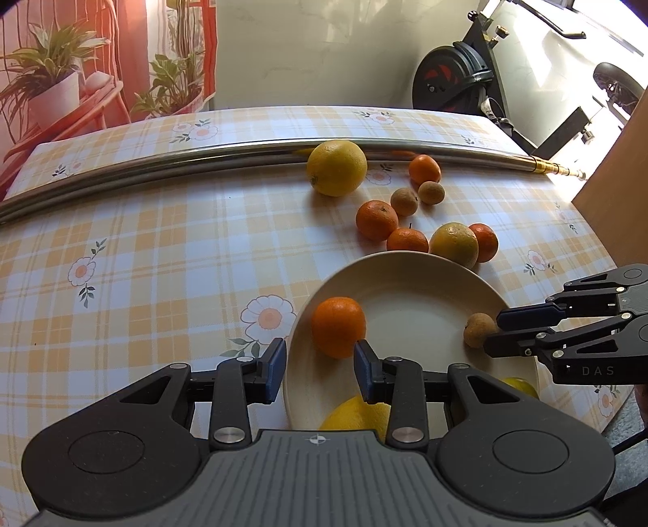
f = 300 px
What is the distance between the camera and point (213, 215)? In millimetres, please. Point (213, 215) sits about 265mm away.
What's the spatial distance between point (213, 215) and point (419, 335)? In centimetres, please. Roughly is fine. Just about 21cm.
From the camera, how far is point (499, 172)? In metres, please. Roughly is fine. It's 0.40m away.
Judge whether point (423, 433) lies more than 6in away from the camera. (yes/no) No.
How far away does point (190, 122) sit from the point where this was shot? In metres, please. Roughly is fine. Estimated at 0.36m.
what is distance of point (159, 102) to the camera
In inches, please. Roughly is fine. I'd estimate 29in.
